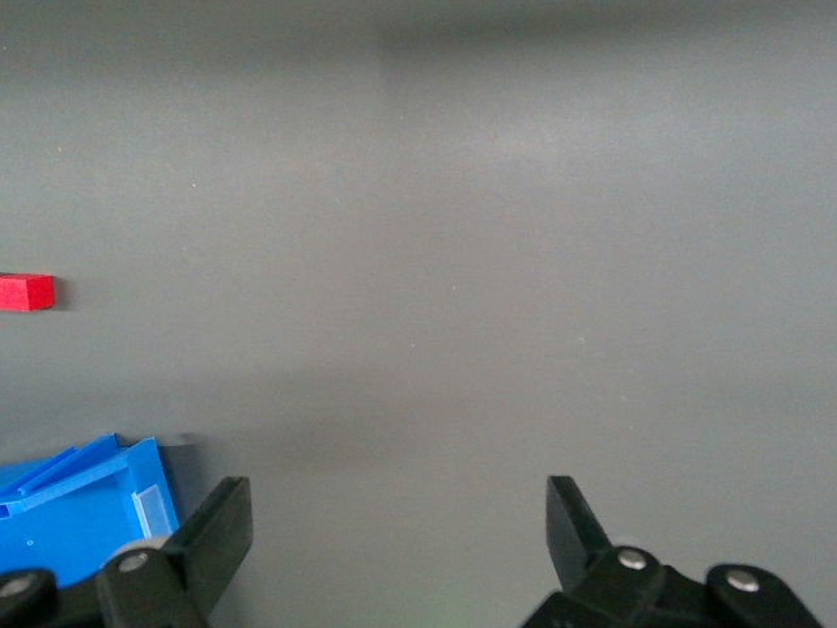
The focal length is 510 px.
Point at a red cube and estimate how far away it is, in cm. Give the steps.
Position in the image: (24, 293)
Opposite edges: (27, 275), (27, 310)
Apparent span = 310 − 275 = 35 px
True span ≈ 3.9 cm
Distance = focal length × true span / apparent span = 510 × 3.9 / 35 = 56.8 cm
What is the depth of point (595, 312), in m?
0.56
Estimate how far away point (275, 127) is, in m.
0.53
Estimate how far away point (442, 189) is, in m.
0.54
